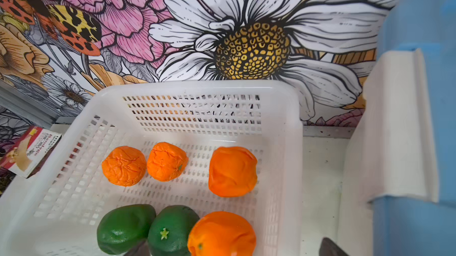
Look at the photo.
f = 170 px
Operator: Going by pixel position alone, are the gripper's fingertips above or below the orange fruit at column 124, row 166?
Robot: Below.
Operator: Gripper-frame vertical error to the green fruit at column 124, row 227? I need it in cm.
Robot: down 10.0
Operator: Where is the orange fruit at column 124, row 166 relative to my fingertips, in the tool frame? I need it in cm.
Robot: left 18.5, down 6.4, forward 17.8
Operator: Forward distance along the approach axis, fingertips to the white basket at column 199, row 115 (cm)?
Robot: 23.1
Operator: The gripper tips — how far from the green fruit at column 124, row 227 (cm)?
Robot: 20.1
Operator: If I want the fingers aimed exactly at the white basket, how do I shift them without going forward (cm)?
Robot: left 6.2, up 0.2
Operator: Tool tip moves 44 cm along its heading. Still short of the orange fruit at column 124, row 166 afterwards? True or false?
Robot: False.
